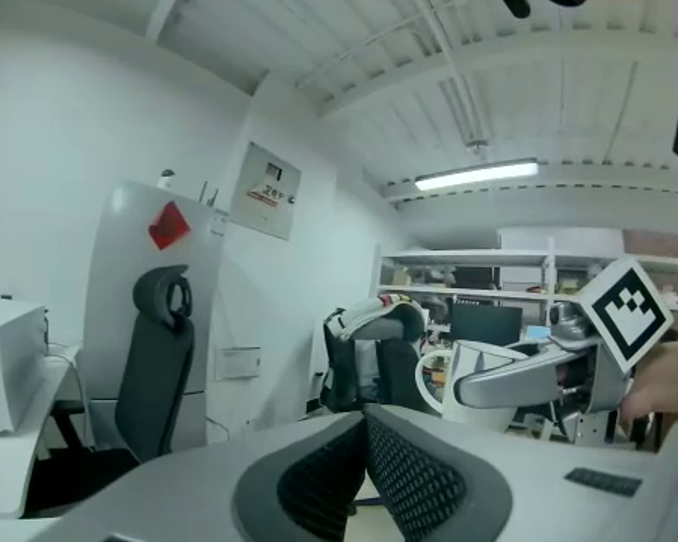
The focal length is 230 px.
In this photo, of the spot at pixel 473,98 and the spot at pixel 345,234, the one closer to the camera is the spot at pixel 473,98.
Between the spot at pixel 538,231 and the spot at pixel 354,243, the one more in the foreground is the spot at pixel 354,243.
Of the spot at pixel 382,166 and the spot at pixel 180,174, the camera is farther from the spot at pixel 382,166.
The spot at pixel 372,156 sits 252 cm from the camera.
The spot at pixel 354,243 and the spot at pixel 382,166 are 105 cm apart.
